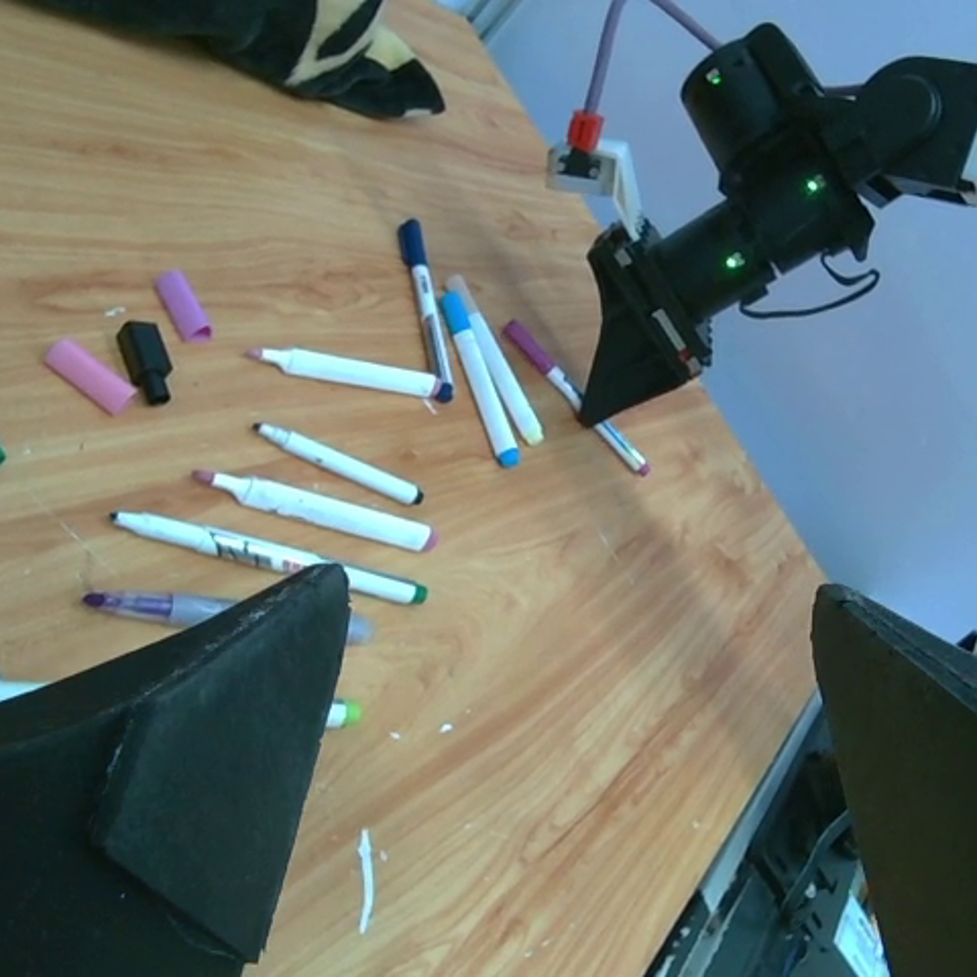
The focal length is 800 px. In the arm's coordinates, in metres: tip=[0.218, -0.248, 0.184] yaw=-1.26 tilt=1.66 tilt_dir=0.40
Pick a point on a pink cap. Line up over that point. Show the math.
Pink cap: pixel (68, 357)
Going straight down, the gripper lands at: (179, 861)
Gap right in the image ≈ -0.109 m
Gap up in the image ≈ 0.145 m
Image right, in the arm's axes = (cos(yaw), sin(yaw)) = (cos(-1.26), sin(-1.26)) = (0.306, -0.952)
Image up, in the arm's axes = (-sin(yaw), cos(yaw)) = (0.952, 0.306)
Move = gap right * image right + gap up * image up = -0.109 * (0.306, -0.952) + 0.145 * (0.952, 0.306) = (0.105, 0.148) m
Target = tip + move = (0.218, -0.248) + (0.105, 0.148) = (0.323, -0.100) m
Distance to move = sqrt(0.105^2 + 0.148^2) = 0.181 m
Lined up before the move (within 0.02 m)? 0.181 >= 0.02, so no
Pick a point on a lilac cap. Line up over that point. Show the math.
Lilac cap: pixel (515, 334)
Going straight down, the gripper lands at: (179, 861)
Gap right in the image ≈ 0.081 m
Gap up in the image ≈ 0.372 m
Image right, in the arm's axes = (cos(yaw), sin(yaw)) = (cos(-1.26), sin(-1.26)) = (0.306, -0.952)
Image up, in the arm's axes = (-sin(yaw), cos(yaw)) = (0.952, 0.306)
Move = gap right * image right + gap up * image up = 0.081 * (0.306, -0.952) + 0.372 * (0.952, 0.306) = (0.379, 0.037) m
Target = tip + move = (0.218, -0.248) + (0.379, 0.037) = (0.597, -0.211) m
Distance to move = sqrt(0.379^2 + 0.037^2) = 0.381 m
Lined up before the move (within 0.02 m)? 0.381 >= 0.02, so no
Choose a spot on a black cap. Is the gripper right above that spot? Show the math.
Black cap: pixel (145, 355)
Going straight down, the gripper lands at: (179, 861)
Gap right in the image ≈ -0.088 m
Gap up in the image ≈ 0.163 m
Image right, in the arm's axes = (cos(yaw), sin(yaw)) = (cos(-1.26), sin(-1.26)) = (0.306, -0.952)
Image up, in the arm's axes = (-sin(yaw), cos(yaw)) = (0.952, 0.306)
Move = gap right * image right + gap up * image up = -0.088 * (0.306, -0.952) + 0.163 * (0.952, 0.306) = (0.128, 0.134) m
Target = tip + move = (0.218, -0.248) + (0.128, 0.134) = (0.346, -0.114) m
Distance to move = sqrt(0.128^2 + 0.134^2) = 0.185 m
Lined up (within 0.02 m)? 0.185 >= 0.02, so no
